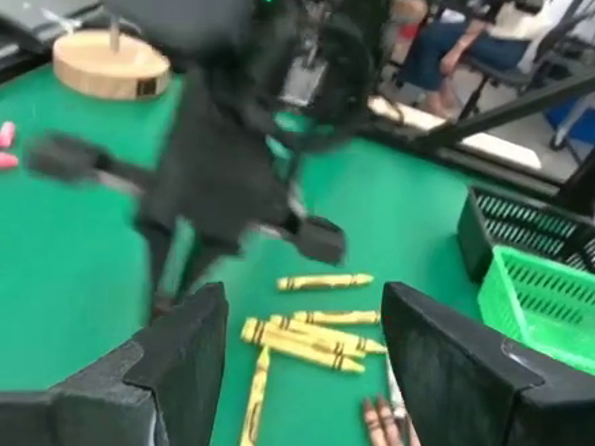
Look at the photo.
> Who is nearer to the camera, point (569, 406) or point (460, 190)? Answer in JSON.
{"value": "point (569, 406)"}
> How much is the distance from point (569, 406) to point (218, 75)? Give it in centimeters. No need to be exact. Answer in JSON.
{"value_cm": 19}
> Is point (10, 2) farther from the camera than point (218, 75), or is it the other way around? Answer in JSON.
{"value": "point (10, 2)"}
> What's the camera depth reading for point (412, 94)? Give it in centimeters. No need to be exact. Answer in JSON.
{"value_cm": 244}
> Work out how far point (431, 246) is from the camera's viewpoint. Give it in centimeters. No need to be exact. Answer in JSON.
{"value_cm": 48}
